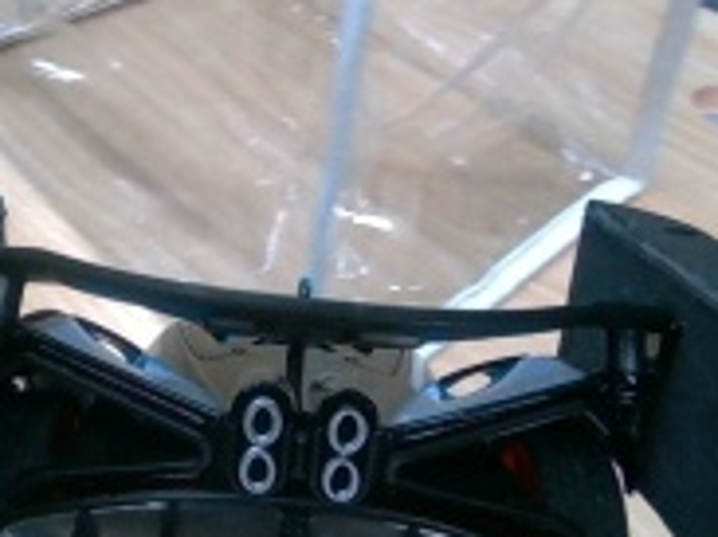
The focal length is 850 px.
### Check the photo: how much farther is the spot at (111, 37) than the spot at (543, 401), in m? Format: JSON
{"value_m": 0.298}

### Which is nearer to us in this shot, the spot at (111, 350) or the spot at (64, 123)? Format: JSON
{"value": "spot at (111, 350)"}

### If I drew a straight line from the spot at (64, 123) to the spot at (245, 41), how long would it be, in m? Format: JSON
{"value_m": 0.109}

### Can you tell how far the spot at (370, 425) is from the camera, in m? Format: JSON
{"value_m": 0.082}

### Out of the spot at (343, 276) and the spot at (245, 41), which one is the farther away? Format: JSON
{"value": "spot at (245, 41)"}

